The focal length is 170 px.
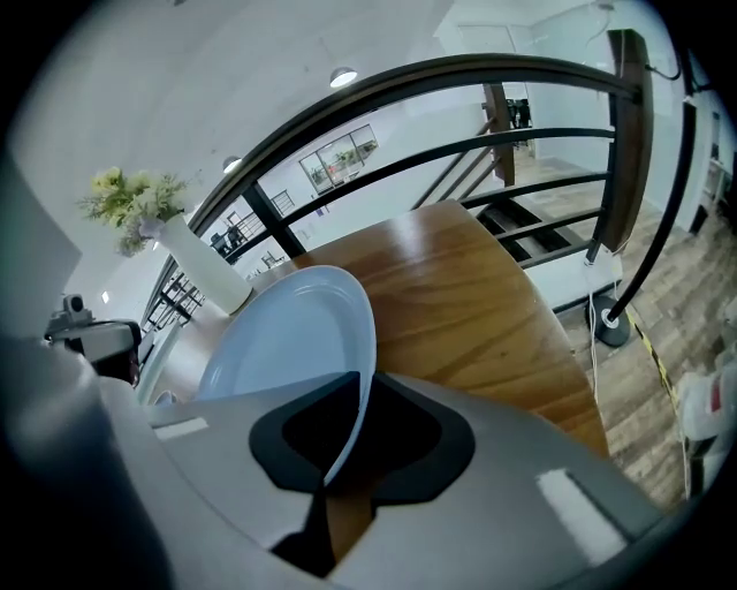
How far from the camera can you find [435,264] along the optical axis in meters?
0.181

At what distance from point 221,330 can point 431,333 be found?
42.6cm

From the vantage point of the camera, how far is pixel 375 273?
214 mm

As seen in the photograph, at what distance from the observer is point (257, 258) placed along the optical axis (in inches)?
187.14

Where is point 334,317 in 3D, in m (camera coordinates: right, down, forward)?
(-0.034, 0.028, 0.164)

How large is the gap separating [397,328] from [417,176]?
6.411ft

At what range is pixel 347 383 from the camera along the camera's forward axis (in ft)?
0.292

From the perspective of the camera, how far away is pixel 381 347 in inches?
5.60

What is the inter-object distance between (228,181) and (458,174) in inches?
77.70

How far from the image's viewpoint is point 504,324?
109 millimetres

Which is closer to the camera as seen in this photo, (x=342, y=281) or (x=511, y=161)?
(x=342, y=281)

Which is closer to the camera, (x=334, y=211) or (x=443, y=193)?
(x=443, y=193)

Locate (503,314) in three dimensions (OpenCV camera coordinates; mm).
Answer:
(103, 20, 114)

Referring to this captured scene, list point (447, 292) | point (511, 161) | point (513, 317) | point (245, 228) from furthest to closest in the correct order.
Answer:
point (245, 228), point (511, 161), point (447, 292), point (513, 317)

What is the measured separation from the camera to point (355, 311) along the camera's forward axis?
15.0 centimetres

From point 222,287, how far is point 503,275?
0.468 meters

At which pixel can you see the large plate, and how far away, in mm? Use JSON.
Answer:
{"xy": [288, 345], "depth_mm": 176}

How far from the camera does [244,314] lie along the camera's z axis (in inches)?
8.08
